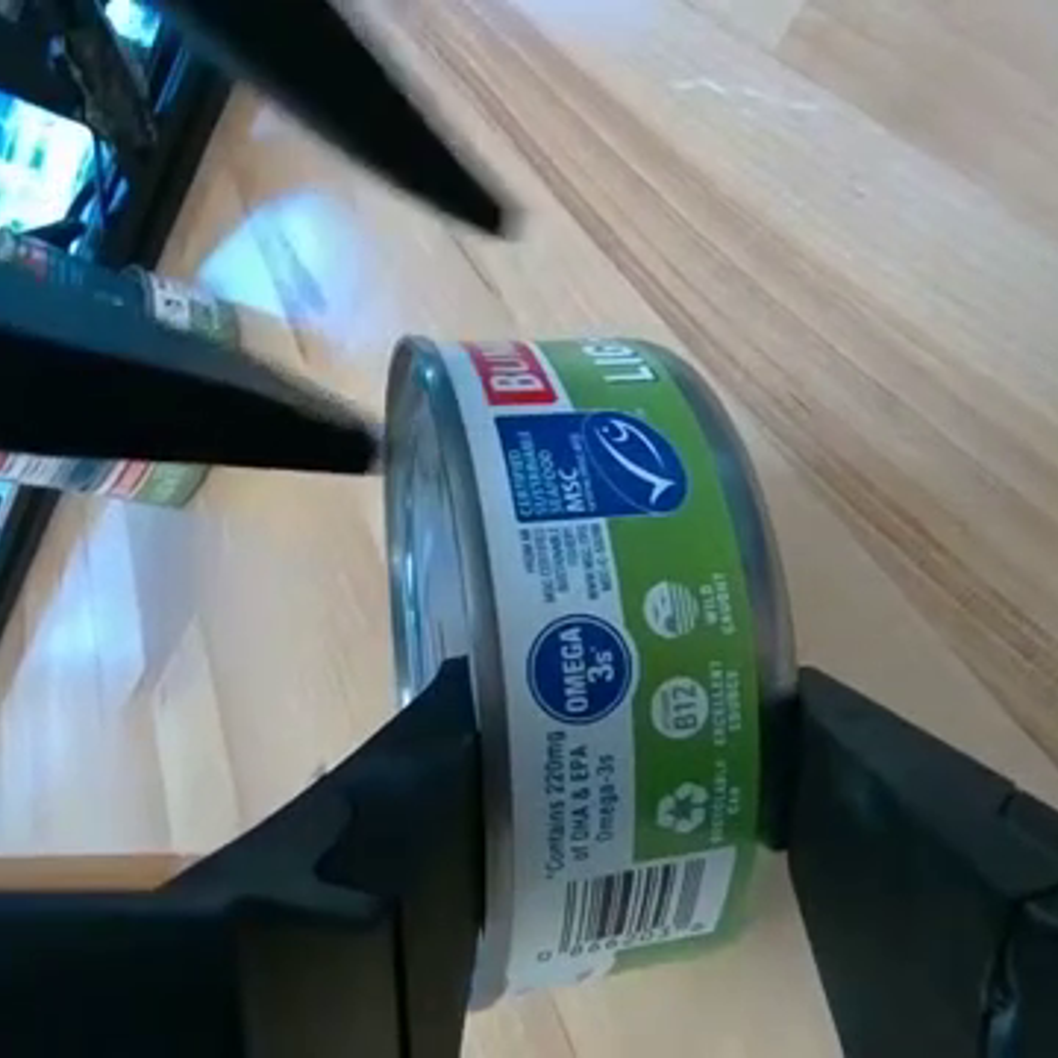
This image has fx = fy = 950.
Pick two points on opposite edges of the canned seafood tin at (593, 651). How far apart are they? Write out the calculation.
True size ≈ 7.1 cm
Edges: (523, 343), (664, 959)
Apparent size = sqrt((664 - 523)^2 + (959 - 343)^2) = 632 px
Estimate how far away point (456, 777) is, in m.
0.08
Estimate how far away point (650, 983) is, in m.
0.15
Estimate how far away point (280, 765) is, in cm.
25.7
